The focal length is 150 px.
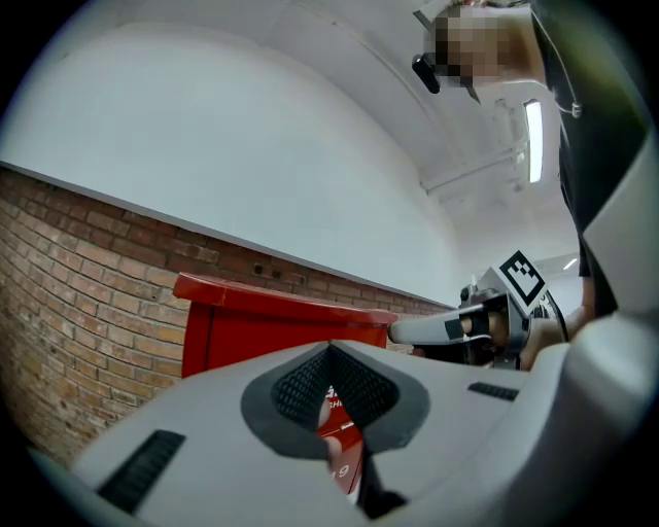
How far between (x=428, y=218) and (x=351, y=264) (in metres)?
1.484

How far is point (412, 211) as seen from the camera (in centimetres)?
129.5

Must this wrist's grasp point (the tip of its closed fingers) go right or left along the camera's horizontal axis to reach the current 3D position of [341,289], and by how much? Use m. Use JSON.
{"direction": "right", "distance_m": 0.054}

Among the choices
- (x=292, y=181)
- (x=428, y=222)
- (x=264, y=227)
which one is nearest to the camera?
(x=264, y=227)

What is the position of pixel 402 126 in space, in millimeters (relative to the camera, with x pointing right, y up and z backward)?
(819, 1555, -1319)

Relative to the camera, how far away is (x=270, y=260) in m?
0.608

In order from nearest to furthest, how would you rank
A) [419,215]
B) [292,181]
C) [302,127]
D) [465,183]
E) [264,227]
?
[264,227] < [292,181] < [302,127] < [419,215] < [465,183]

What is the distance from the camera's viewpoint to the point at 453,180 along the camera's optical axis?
1.540 m

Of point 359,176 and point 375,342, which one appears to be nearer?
point 375,342

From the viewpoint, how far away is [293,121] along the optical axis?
627 millimetres

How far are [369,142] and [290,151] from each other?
32.91 inches

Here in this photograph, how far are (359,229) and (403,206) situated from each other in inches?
26.55

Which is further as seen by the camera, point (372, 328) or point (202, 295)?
point (372, 328)

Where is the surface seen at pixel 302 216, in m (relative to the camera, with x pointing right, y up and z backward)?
(-0.106, 0.182, -0.584)

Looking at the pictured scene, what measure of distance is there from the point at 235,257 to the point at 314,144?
0.672 m

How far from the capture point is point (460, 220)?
2652mm

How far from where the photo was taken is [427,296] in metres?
1.243

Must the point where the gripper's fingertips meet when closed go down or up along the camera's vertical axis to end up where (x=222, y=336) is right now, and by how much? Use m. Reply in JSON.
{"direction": "down", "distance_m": 0.024}

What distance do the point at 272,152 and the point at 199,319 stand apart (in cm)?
66.4

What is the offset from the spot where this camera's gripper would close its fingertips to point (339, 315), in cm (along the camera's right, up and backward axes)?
(0.6, -2.3, -10.9)

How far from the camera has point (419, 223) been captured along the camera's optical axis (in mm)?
1359

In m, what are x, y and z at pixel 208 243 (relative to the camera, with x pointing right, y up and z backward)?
(-0.438, 0.072, -0.478)

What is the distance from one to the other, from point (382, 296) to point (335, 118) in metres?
1.288

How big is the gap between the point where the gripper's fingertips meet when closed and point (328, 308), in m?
0.101

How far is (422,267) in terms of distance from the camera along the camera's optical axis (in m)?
1.244

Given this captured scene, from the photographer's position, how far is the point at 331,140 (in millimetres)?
769

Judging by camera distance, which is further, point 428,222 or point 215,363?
point 428,222
